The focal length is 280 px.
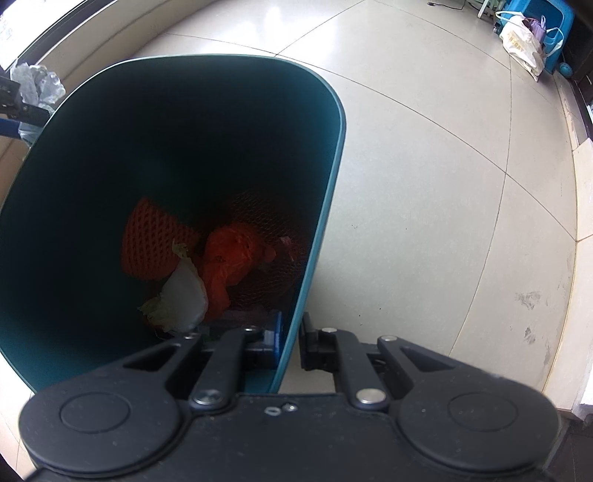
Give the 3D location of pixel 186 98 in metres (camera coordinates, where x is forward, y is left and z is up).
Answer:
(0.157, 0.077, 0.106)

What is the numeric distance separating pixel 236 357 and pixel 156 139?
0.200 meters

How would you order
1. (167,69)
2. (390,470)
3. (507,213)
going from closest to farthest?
(390,470)
(167,69)
(507,213)

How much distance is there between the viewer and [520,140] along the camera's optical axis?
1.498 feet

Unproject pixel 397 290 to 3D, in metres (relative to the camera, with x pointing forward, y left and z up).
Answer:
(0.356, -0.133, -0.050)

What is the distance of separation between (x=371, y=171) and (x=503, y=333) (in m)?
0.339

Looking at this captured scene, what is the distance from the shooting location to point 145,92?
15.0 cm

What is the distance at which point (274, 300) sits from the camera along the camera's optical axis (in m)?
0.276

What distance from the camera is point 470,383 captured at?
0.055 m

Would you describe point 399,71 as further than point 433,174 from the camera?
Yes

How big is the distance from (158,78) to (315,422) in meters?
0.202

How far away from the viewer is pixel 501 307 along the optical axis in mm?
348

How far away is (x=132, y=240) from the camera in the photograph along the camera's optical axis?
9.14 inches

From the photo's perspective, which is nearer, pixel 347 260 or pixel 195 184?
pixel 195 184

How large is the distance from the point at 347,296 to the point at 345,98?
36.2cm

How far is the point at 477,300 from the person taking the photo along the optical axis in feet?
1.153

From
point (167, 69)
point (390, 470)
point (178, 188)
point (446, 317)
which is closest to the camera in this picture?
point (390, 470)

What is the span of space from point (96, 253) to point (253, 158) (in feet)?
0.545

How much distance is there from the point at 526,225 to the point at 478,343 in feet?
0.845

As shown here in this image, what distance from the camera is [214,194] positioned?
263 mm

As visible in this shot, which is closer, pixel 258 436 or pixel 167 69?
pixel 258 436

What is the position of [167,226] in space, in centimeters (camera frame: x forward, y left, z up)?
(24.2, 12.5, 2.5)

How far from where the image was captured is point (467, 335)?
337mm
